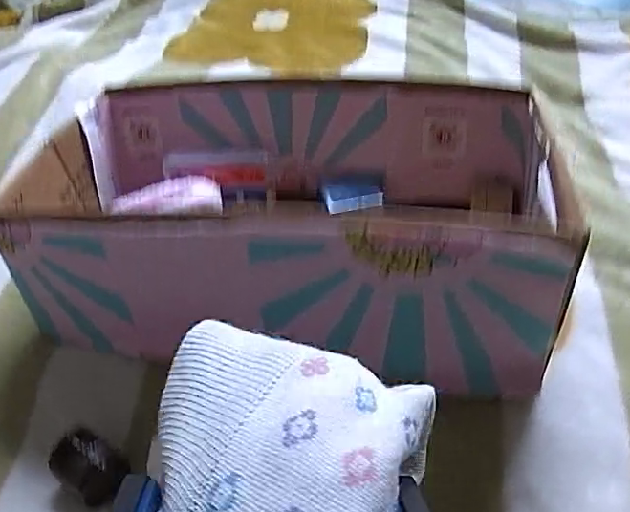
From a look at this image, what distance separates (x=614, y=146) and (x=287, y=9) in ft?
1.43

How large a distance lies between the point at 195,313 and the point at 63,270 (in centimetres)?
8.0

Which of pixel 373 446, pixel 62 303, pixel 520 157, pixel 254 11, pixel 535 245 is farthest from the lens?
pixel 254 11

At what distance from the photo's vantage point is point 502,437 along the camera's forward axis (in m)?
0.29

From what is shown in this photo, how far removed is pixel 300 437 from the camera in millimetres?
100

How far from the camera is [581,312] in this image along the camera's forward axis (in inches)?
13.36

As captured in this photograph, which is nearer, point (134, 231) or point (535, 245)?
point (535, 245)

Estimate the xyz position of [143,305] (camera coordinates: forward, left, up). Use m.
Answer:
(0.312, 0.094, -0.026)

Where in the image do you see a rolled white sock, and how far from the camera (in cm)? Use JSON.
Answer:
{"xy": [285, 505], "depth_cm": 9.0}

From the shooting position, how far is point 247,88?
1.335 ft

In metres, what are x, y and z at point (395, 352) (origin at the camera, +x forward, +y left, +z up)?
(0.299, -0.042, -0.049)

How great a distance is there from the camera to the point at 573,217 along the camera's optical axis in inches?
10.05

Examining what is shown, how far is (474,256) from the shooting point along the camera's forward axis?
254 mm

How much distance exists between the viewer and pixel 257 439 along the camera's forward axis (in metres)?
0.10

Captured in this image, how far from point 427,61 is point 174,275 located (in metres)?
0.44

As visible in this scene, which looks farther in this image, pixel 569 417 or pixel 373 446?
pixel 569 417

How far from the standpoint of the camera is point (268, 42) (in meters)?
0.66

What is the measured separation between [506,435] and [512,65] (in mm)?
496
